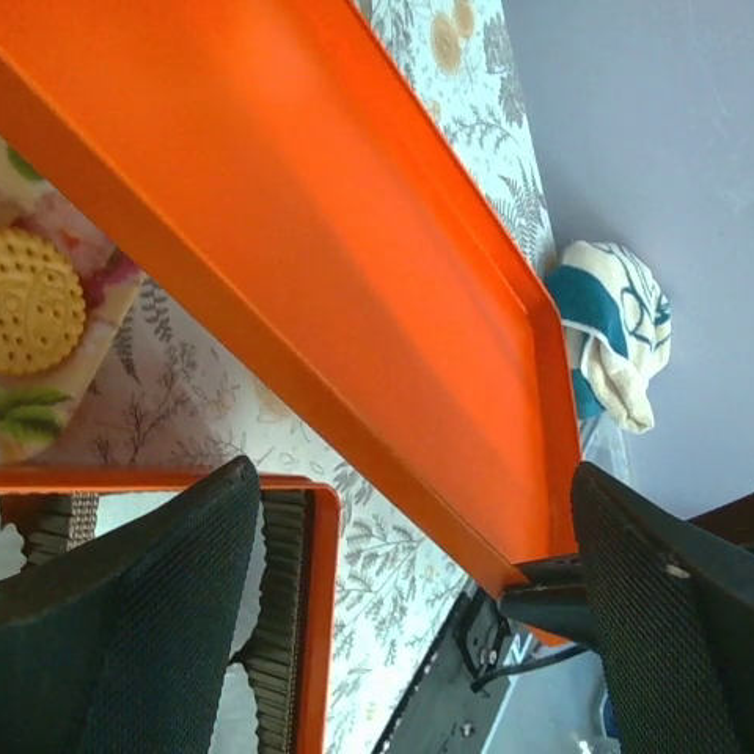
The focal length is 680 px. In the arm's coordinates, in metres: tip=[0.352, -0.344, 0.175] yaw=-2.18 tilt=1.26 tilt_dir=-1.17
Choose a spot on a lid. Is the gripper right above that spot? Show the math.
Lid: at (277, 204)
Where the gripper would land: (43, 452)
Error right in the picture: about 0.018 m
Error up in the picture: about 0.075 m
Picture right, in the arm's axes = (cos(yaw), sin(yaw)) = (cos(-2.18), sin(-2.18)) = (-0.572, -0.820)
Picture up, in the arm's axes = (-sin(yaw), cos(yaw)) = (0.820, -0.572)
Move = error right * picture right + error up * picture up = 0.018 * (-0.572, -0.820) + 0.075 * (0.820, -0.572) = (0.051, -0.058) m
Target = tip + move = (0.352, -0.344) + (0.051, -0.058) = (0.403, -0.402) m
Distance to move = sqrt(0.051^2 + (-0.058)^2) = 0.077 m
Lined up (within 0.02 m)? 0.077 >= 0.02, so no
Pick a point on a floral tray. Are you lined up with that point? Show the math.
Floral tray: at (55, 377)
Where the gripper would land: (43, 452)
Error right in the picture: about 0.005 m
Error up in the picture: about 0.026 m
Picture right, in the arm's axes = (cos(yaw), sin(yaw)) = (cos(-2.18), sin(-2.18)) = (-0.572, -0.820)
Picture up, in the arm's axes = (-sin(yaw), cos(yaw)) = (0.820, -0.572)
Move = error right * picture right + error up * picture up = 0.005 * (-0.572, -0.820) + 0.026 * (0.820, -0.572) = (0.018, -0.019) m
Target = tip + move = (0.352, -0.344) + (0.018, -0.019) = (0.370, -0.363) m
Distance to move = sqrt(0.018^2 + (-0.019)^2) = 0.026 m
Lined up (within 0.02 m)? 0.026 >= 0.02, so no
